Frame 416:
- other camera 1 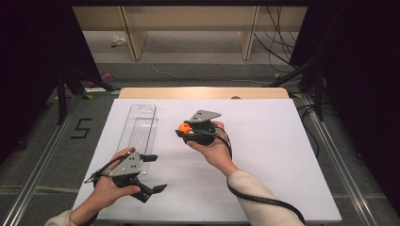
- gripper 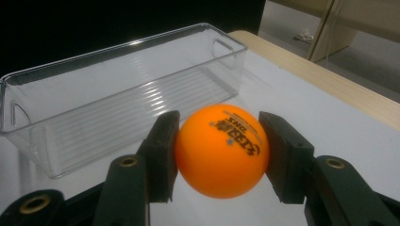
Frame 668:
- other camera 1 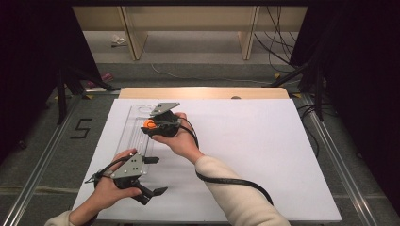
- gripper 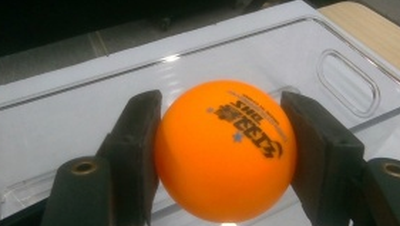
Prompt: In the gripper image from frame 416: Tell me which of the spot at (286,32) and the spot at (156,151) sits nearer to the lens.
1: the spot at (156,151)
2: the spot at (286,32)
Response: 1

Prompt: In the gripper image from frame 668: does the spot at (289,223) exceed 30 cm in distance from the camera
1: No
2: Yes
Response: 1

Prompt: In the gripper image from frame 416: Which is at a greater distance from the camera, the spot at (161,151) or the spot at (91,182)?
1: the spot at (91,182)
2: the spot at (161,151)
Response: 1

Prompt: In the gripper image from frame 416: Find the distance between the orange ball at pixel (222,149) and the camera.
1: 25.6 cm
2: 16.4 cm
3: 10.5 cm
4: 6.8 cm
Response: 4

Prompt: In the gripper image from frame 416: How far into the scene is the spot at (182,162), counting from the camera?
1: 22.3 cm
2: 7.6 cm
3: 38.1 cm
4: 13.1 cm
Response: 2

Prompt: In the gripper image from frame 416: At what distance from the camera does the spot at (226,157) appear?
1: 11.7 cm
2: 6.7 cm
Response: 2

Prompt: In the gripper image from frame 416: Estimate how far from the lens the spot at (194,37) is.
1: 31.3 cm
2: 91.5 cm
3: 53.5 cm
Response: 1

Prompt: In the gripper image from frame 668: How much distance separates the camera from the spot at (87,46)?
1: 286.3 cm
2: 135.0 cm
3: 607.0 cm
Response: 2

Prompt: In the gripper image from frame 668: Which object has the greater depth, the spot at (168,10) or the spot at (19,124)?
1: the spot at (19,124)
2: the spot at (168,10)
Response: 2

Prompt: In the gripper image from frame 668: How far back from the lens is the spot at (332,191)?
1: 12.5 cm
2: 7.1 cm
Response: 2

